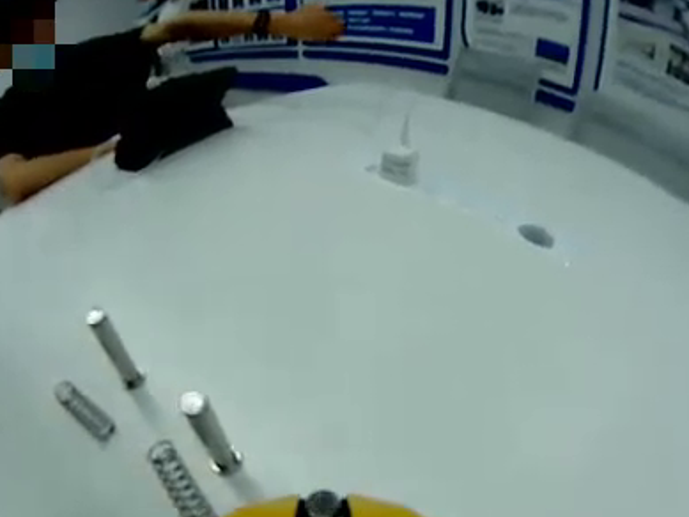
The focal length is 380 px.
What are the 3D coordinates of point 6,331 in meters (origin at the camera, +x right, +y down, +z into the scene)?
(-0.301, 0.049, 0.226)

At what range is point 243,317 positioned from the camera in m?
0.246

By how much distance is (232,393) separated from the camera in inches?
7.68

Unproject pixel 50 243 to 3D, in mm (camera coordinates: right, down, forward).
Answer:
(-342, -35, 340)

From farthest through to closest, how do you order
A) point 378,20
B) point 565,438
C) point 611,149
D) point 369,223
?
point 378,20
point 611,149
point 369,223
point 565,438

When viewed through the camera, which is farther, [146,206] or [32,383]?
[146,206]

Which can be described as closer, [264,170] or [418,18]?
[264,170]

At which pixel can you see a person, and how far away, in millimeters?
[62, 82], 511 millimeters

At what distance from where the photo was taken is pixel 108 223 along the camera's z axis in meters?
0.363

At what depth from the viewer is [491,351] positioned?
0.740 ft

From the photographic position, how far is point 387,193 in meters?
0.403

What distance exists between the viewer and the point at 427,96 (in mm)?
923

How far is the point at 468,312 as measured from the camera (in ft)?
0.835

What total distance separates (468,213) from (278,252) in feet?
0.662

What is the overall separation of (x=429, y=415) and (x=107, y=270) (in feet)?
0.971

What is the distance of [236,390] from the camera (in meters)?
0.198

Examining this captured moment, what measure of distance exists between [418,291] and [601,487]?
186 mm

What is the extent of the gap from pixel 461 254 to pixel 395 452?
192 millimetres
